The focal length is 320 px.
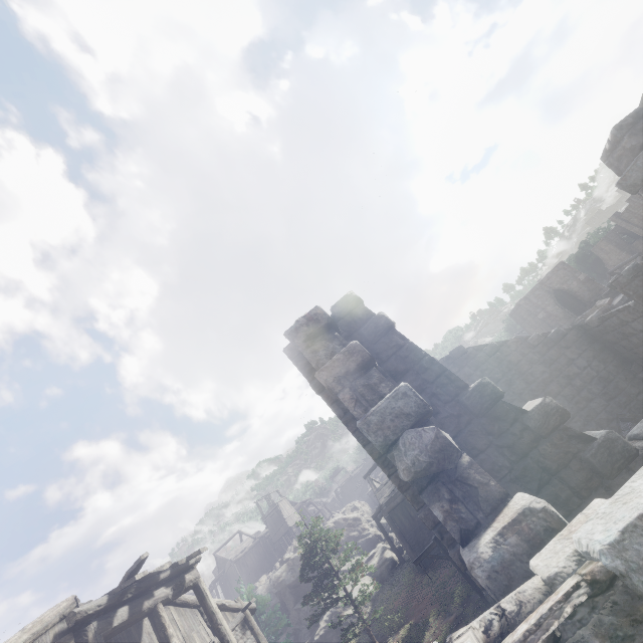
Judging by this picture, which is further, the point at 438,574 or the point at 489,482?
the point at 438,574

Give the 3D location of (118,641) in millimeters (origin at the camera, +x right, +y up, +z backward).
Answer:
(-6570, -10334, -10383)

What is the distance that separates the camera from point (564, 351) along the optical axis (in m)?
14.2

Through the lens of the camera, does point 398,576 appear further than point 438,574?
Yes

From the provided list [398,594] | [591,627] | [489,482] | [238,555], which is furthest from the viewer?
[238,555]

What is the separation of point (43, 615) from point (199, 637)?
25.7 ft

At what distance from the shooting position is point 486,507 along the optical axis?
113 inches

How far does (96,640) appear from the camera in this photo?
790 cm

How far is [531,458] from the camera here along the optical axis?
217 inches

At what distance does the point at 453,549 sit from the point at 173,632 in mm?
9722

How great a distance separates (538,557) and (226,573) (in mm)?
63653

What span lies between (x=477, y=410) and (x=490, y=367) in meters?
10.0

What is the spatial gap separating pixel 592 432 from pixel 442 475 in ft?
14.7

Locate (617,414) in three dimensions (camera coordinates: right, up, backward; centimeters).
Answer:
(1188, -373, -1291)

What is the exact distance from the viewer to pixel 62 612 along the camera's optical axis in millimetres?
7918

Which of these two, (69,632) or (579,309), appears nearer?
(69,632)

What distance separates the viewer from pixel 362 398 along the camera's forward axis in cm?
404

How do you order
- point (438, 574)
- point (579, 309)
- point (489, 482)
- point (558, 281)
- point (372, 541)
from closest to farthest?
point (489, 482) → point (438, 574) → point (558, 281) → point (579, 309) → point (372, 541)

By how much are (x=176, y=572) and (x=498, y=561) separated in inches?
504

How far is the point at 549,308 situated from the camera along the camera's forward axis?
30.5 m

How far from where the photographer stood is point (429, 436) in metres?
3.12

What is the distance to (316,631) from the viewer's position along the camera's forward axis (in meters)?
27.4

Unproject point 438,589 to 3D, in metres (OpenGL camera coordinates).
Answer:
(7.75, -17.74, -21.30)
